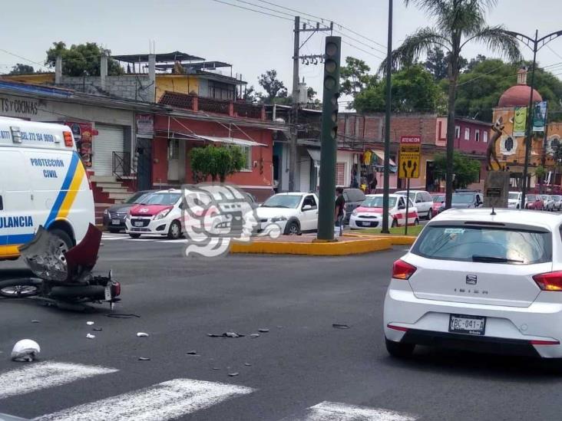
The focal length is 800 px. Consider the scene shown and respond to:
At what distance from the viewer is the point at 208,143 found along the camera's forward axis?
41125mm

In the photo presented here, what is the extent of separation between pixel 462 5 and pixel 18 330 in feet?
80.7

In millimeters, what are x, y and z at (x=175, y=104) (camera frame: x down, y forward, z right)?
(-5281, 39906, -5262)

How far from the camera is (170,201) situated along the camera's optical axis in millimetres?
27125

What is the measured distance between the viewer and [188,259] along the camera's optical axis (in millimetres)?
18500

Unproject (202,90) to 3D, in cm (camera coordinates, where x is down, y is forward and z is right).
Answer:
(-762, 5059, -497)

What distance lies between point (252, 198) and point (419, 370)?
2031cm

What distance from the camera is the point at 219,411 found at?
6363 mm

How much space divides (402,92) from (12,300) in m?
71.0

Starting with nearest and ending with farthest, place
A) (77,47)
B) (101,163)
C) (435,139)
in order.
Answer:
(101,163) < (77,47) < (435,139)

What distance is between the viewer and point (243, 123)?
143 ft

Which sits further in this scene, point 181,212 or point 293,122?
point 293,122

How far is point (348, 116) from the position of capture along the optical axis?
6806 centimetres

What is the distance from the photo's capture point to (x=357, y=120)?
69.4m

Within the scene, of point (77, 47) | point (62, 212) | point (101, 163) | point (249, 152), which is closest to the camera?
point (62, 212)

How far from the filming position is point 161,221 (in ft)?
85.4

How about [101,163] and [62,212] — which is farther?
[101,163]

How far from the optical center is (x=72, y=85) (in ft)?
139

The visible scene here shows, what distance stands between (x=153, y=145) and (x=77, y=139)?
5274 millimetres

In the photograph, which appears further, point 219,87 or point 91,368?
point 219,87

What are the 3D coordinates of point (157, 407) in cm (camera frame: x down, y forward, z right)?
(158, 641, -99)

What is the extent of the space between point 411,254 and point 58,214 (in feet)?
25.8

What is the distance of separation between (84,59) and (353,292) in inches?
1815
